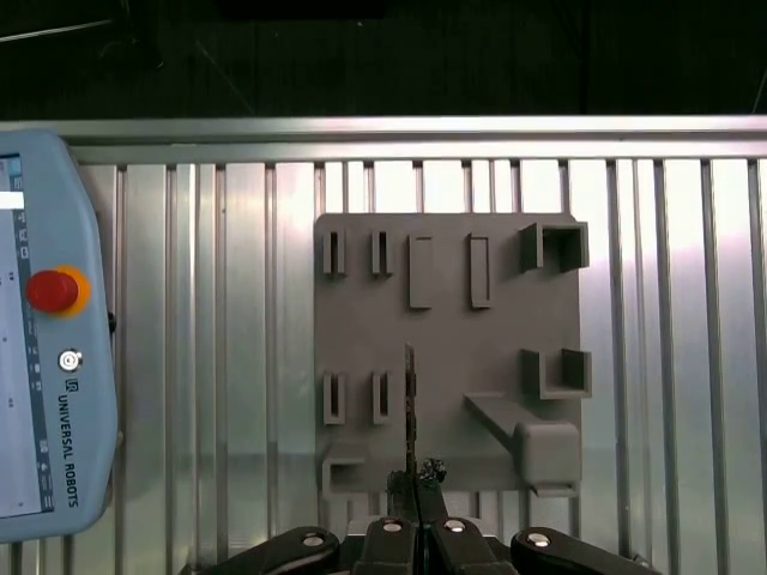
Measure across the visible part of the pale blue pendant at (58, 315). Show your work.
True span ≈ 28.7 cm
Endpoints: (58, 138), (58, 534)
Apparent span = 534 - 138 = 396 px
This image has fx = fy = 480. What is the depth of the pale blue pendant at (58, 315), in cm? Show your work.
Depth = focal length * true span / apparent span = 480 * 28.7 / 396 = 34.8 cm
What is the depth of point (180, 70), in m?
1.171
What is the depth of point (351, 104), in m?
1.177
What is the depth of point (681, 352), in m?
0.379
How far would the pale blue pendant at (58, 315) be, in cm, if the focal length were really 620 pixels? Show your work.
Depth = focal length * true span / apparent span = 620 * 28.7 / 396 = 44.9 cm
